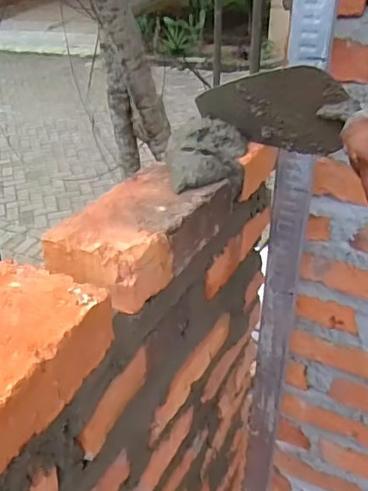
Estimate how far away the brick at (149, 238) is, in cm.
40.7
